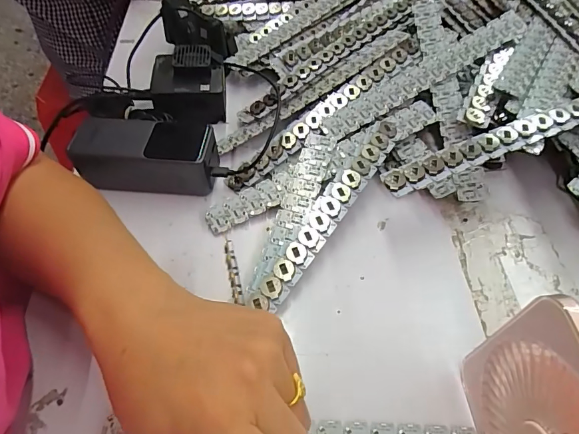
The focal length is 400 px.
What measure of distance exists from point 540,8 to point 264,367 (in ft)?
1.692

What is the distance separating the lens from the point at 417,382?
0.296m

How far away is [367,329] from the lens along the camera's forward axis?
32.2cm

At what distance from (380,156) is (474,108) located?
0.347 feet

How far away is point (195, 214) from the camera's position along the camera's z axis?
385mm

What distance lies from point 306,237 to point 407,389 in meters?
0.140

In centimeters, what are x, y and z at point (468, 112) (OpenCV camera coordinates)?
(17.4, -10.1, 38.7)

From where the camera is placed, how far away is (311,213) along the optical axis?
1.178 ft

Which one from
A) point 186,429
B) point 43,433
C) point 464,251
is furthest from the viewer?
point 464,251

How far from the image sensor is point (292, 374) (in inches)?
8.00

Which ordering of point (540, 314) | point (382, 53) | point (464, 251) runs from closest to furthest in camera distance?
point (540, 314) → point (464, 251) → point (382, 53)

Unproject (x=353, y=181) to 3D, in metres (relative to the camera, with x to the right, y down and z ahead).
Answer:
(0.059, -0.033, 0.371)

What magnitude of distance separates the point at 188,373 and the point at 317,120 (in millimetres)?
305

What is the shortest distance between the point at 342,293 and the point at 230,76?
321mm

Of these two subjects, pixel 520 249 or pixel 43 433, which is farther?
pixel 520 249

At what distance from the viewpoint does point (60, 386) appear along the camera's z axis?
294mm

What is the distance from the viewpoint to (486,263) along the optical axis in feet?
1.159

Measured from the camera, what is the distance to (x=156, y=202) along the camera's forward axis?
1.300 ft

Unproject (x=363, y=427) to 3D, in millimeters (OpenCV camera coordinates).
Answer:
(51, 144, 274)

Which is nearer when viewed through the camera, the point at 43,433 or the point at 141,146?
the point at 43,433

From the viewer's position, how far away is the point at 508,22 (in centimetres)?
43.2

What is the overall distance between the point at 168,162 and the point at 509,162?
345mm

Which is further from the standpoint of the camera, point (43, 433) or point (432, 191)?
point (432, 191)
